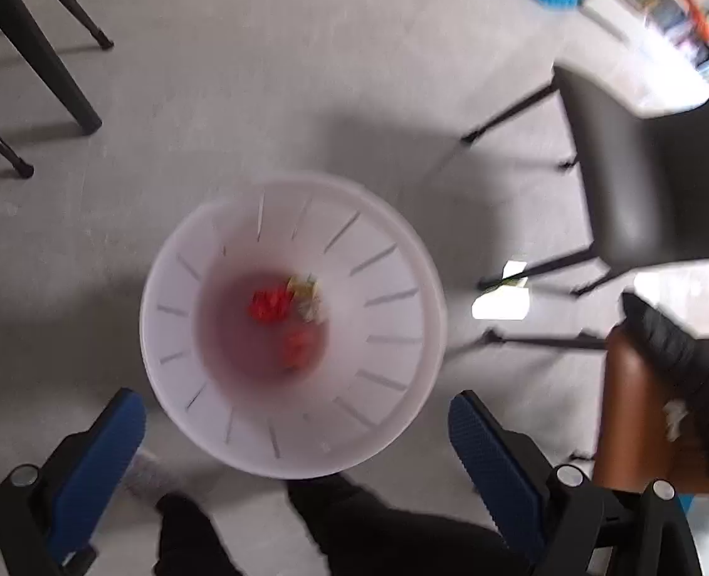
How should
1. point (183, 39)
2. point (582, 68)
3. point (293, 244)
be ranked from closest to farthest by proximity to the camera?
point (293, 244) → point (183, 39) → point (582, 68)

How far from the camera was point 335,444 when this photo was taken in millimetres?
333

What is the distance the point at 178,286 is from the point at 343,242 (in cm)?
17.8

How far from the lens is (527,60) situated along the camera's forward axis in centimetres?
125.4

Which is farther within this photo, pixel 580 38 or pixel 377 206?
pixel 580 38

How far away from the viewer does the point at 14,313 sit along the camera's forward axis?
0.631m

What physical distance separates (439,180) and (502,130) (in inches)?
13.92

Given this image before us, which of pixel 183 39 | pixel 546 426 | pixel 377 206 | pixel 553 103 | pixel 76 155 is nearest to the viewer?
pixel 377 206

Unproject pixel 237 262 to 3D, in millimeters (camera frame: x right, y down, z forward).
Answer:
(-142, -31, 457)

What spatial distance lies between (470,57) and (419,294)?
46.13 inches

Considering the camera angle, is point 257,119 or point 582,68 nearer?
point 257,119

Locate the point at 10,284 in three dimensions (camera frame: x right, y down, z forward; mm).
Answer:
(-784, -11, 633)

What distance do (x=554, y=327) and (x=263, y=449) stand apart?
1.064m

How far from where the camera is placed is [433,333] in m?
0.344

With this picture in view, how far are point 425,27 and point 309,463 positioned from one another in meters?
1.337

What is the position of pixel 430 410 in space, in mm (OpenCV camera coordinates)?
(200, 305, 935)

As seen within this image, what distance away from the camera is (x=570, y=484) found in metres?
0.069

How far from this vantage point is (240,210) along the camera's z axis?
1.109 ft

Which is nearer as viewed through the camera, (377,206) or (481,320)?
(377,206)

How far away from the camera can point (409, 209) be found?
96.6 centimetres

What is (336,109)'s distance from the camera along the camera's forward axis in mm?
936

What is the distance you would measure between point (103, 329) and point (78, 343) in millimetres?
71

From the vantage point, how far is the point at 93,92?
28.91 inches
